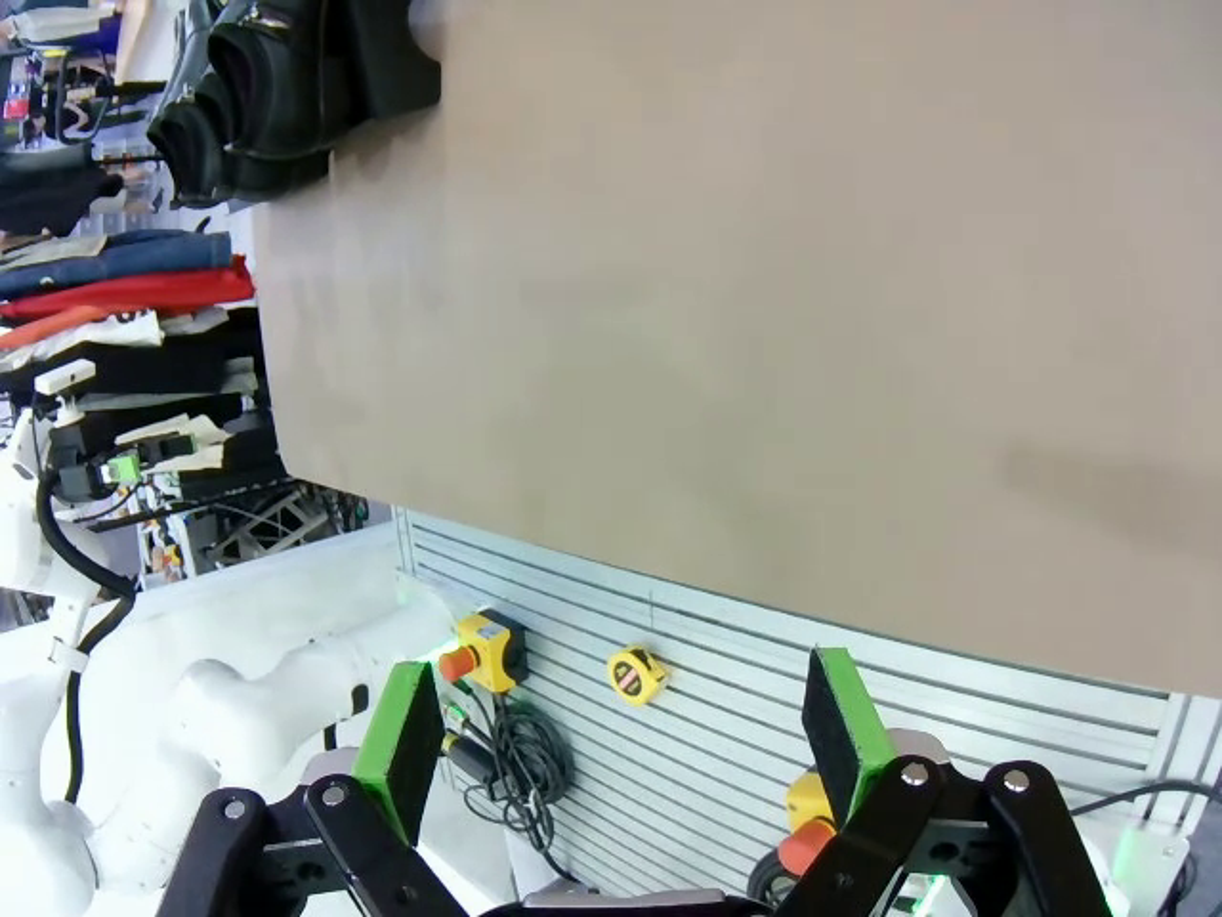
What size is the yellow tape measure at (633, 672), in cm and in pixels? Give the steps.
Real size ≈ 6.0 cm
Endpoints: (614, 653), (654, 694)
Apparent size = √((654 − 614)² + (694 − 653)²) = 57 px
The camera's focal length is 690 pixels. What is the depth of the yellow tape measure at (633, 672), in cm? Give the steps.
Depth = focal length × real size ÷ apparent size = 690 × 6.0 ÷ 57 = 72.6 cm
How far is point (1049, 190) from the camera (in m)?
0.243
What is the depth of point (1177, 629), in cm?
23.7
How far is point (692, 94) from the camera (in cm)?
35.8
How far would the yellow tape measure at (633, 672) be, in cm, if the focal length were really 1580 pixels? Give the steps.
Depth = focal length × real size ÷ apparent size = 1580 × 6.0 ÷ 57 = 166.3 cm
